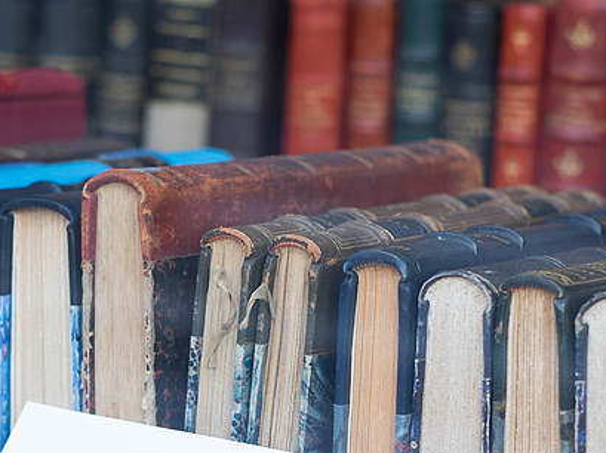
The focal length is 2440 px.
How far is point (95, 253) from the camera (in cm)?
115.2
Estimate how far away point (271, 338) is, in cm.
110.6
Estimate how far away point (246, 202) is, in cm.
118.0
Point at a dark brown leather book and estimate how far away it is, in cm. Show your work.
Location: (169, 242)
Edges: (83, 330), (442, 141)
Size in pixels = sqrt((442 - 83)^2 + (330 - 141)^2) = 406 px
Physical size ≈ 19.1 cm
Distance from the camera = focal length * physical size / size in pixels = 2440 * 19.1 / 406 = 114.8 cm
